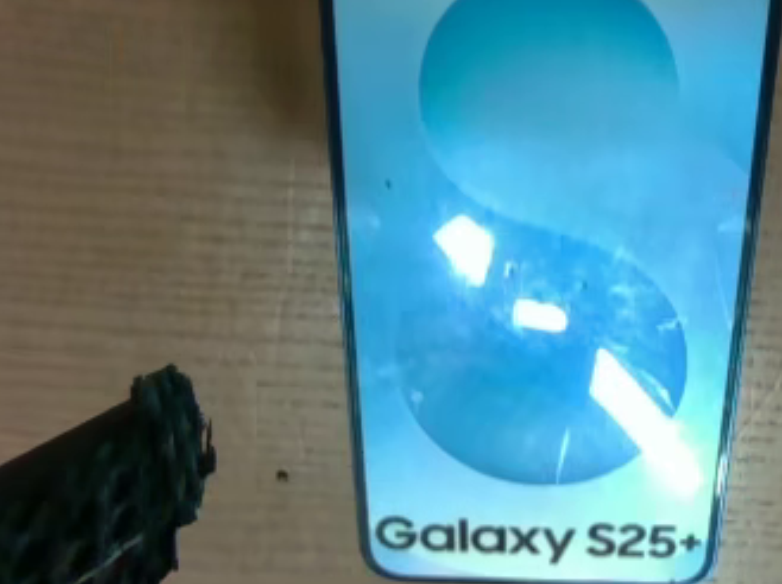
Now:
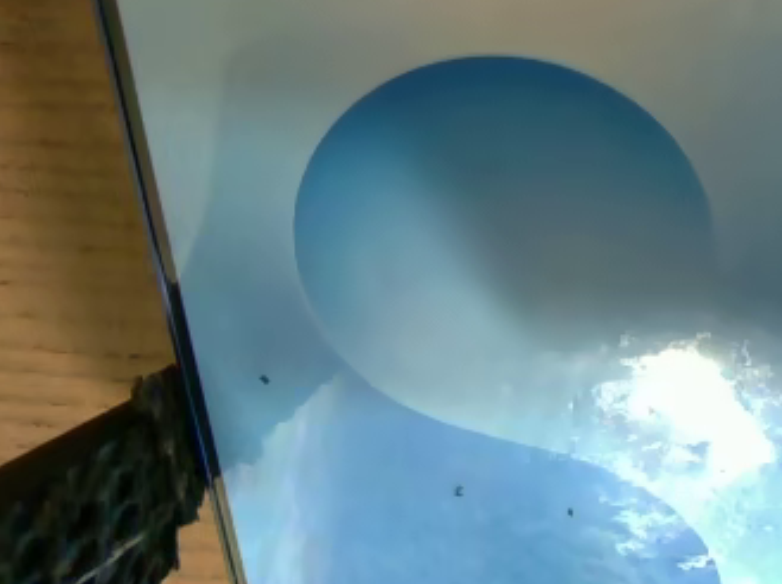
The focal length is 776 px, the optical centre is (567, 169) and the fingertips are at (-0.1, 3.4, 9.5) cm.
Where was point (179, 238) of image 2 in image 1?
[346, 81]
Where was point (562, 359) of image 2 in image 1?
[581, 171]
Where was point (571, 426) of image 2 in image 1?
[587, 219]
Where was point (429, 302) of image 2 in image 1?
[500, 126]
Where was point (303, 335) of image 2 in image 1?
[416, 150]
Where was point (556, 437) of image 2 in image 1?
[578, 227]
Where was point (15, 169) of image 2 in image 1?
[231, 47]
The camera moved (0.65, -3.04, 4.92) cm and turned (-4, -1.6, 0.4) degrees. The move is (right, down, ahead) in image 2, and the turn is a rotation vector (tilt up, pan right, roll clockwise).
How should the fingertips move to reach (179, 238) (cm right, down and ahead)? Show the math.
In image 1: (346, 81)
Lens distortion: small
Corrected for the turn = (346, 81) rotated by (4, 1.6, -0.4) degrees = (366, 28)
Shift in y = 28 − 238 = -210 px
Pixels from centre = 28 − 169 = -141 px
Depth = (focal length × move down − pixels from centre × move ahead) ÷ shift = (776 × (-3.04) − (-141) × 4.92) ÷ (-210) = (-2359.04 − (-693.72)) ÷ (-210) = -1665.32 ÷ (-210) = 7.9 cm
Right of the camera = (x − centre x) × depth ÷ focal length = (179 − 567) × 7.9 ÷ 776 = -4.0 cm
Down from the camera = (y − centre y) × depth ÷ focal length = (238 − 169) × 7.9 ÷ 776 = 0.7 cm
Offset = (right, down, depth) − fingertips = (-4.0, 0.7, 7.9) − (-0.1, 3.4, 9.5) = (-3.9, -2.7, -1.6) cm
Between the fingers? no
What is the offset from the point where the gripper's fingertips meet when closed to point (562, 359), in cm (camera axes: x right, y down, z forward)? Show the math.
In image 1: (581, 171)
Lens distortion: small
Corrected for the turn = (581, 171) rotated by (4, 1.6, -0.4) degrees = (603, 117)
Shift in y = 117 − 359 = -242 px
Pixels from centre = 117 − 169 = -52 px
Depth = (focal length × move down − pixels from centre × move ahead) ÷ shift = (776 × (-3.04) − (-52) × 4.92) ÷ (-242) = (-2359.04 − (-255.84)) ÷ (-242) = -2103.2 ÷ (-242) = 8.7 cm
Right of the camera = (x − centre x) × depth ÷ focal length = (562 − 567) × 8.7 ÷ 776 = -0.1 cm
Down from the camera = (y − centre y) × depth ÷ focal length = (359 − 169) × 8.7 ÷ 776 = 2.1 cm
Offset = (right, down, depth) − fingertips = (-0.1, 2.1, 8.7) − (-0.1, 3.4, 9.5) = (0.0, -1.3, -0.8) cm
Between the fingers? maybe
